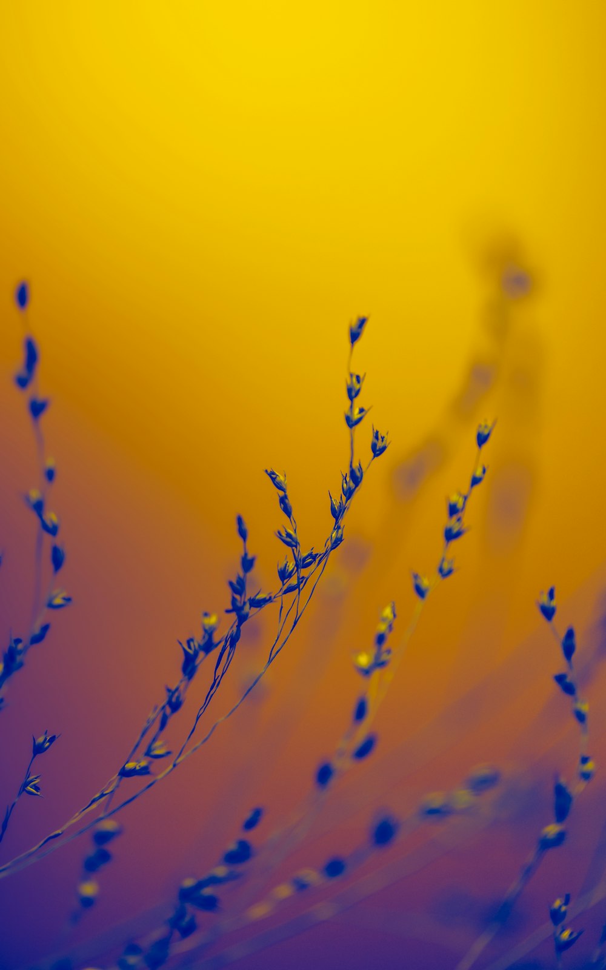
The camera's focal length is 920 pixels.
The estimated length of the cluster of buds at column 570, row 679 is 3cm.
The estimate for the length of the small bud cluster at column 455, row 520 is 3cm.
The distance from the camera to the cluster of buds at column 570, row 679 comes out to 15cm.
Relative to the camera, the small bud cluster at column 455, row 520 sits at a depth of 14cm.
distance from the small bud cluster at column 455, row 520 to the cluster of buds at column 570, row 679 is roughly 3cm
